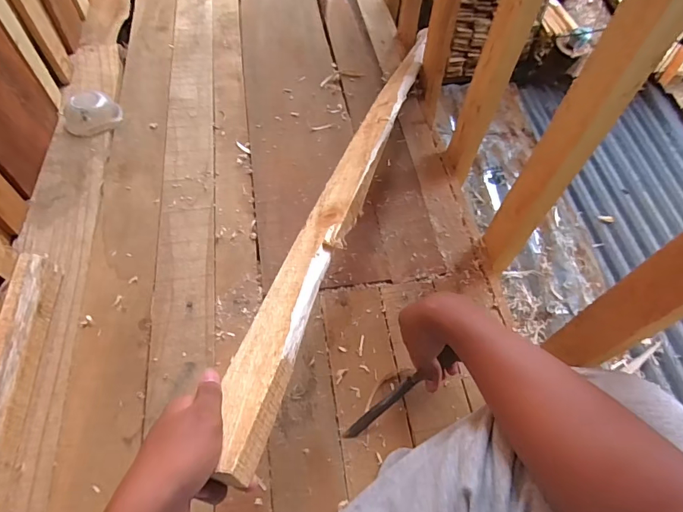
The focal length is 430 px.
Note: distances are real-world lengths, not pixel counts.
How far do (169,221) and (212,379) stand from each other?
383 millimetres

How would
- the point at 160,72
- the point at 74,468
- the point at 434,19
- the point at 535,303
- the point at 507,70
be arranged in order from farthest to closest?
the point at 535,303 > the point at 160,72 > the point at 434,19 > the point at 507,70 > the point at 74,468

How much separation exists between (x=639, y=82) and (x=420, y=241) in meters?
0.351

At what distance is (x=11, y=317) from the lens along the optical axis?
534 mm

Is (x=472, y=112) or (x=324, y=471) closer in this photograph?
(x=324, y=471)

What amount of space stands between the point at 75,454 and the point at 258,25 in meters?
0.923

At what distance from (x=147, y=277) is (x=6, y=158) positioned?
11.23 inches

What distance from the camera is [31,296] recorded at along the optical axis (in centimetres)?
55.9

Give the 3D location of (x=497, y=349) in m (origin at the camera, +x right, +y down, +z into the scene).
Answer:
(0.135, 0.081, 0.371)

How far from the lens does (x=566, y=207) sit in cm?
134.4

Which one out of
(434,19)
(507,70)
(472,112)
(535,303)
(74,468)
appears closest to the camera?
(74,468)

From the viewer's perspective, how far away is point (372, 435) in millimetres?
540

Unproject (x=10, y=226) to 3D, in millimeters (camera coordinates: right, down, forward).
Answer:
(-499, -45, 650)

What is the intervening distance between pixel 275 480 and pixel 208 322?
0.223m

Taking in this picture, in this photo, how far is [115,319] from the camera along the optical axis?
23.43 inches

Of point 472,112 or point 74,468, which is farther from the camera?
point 472,112

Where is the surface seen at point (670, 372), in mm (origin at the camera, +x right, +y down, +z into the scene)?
(921, 327, 1207)

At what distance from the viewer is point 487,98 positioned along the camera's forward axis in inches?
26.31

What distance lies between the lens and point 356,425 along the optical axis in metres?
0.540

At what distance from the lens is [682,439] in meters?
0.343

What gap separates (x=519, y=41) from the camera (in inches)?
23.70

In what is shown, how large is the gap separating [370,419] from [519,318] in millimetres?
788
